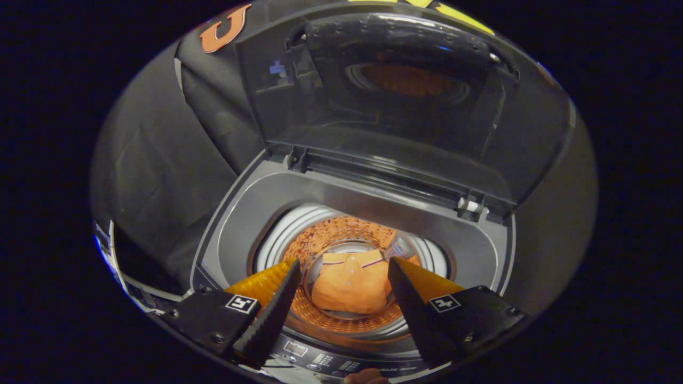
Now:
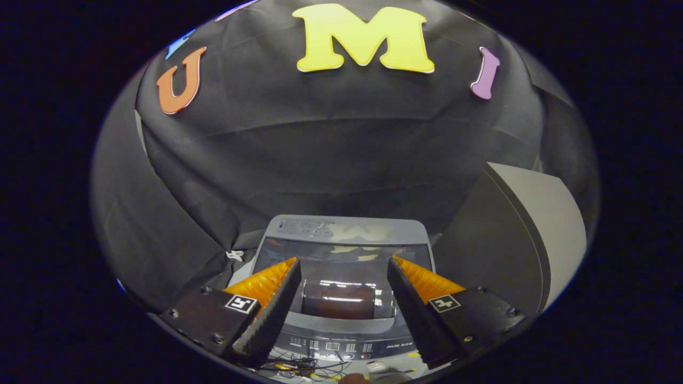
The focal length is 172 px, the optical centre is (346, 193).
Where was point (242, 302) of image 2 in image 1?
on the gripper
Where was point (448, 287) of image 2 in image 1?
on the gripper
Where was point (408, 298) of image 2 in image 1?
on the gripper
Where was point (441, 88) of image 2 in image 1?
out of view
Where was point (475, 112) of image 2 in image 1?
out of view
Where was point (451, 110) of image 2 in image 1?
out of view
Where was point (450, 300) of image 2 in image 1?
on the gripper
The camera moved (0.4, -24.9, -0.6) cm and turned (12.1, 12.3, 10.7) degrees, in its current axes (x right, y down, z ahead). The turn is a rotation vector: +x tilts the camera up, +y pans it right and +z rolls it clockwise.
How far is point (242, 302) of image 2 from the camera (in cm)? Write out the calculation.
Match in image 1: it moves with the camera, so can't triangulate
Depth ≈ 6.2 cm
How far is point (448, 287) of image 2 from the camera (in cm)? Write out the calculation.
Match in image 1: it moves with the camera, so can't triangulate
Depth ≈ 8.4 cm
